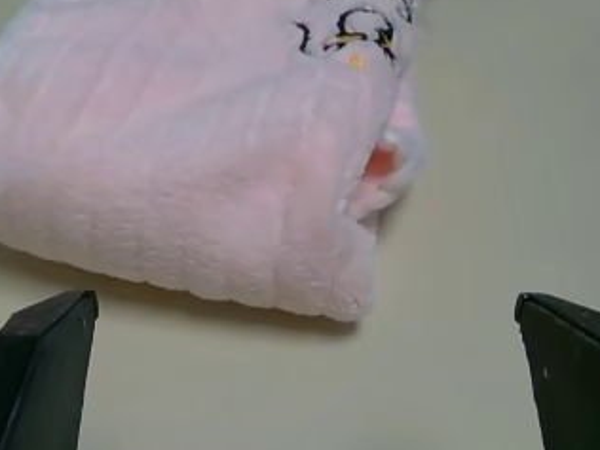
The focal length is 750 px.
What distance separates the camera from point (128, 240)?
7.98 inches

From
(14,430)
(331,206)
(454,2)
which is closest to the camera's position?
(14,430)

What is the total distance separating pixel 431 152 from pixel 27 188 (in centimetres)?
14.1

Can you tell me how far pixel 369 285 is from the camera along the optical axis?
0.21 metres

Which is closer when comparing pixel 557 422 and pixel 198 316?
pixel 557 422

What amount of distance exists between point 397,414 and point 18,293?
0.12 meters

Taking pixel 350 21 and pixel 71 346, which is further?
pixel 350 21

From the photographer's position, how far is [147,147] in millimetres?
210

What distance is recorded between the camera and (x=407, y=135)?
22.8 centimetres

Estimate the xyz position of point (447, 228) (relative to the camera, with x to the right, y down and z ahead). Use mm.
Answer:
(46, 1, 244)

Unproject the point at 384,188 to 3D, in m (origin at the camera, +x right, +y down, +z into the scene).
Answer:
(0.024, -0.010, 0.224)

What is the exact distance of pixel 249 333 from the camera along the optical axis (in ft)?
0.69

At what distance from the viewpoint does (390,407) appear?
196 millimetres

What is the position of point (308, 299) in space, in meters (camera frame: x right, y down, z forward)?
(0.002, 0.020, 0.204)

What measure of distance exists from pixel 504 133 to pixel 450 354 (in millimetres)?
104

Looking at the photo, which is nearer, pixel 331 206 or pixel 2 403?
pixel 2 403

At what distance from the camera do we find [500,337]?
21.2 cm

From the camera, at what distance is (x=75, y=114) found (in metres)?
0.21

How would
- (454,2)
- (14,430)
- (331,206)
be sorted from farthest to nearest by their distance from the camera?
1. (454,2)
2. (331,206)
3. (14,430)

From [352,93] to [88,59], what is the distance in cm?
8.3

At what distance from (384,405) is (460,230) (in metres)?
0.07

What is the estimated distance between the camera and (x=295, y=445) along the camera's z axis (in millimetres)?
188

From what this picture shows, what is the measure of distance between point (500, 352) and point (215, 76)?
0.12 m
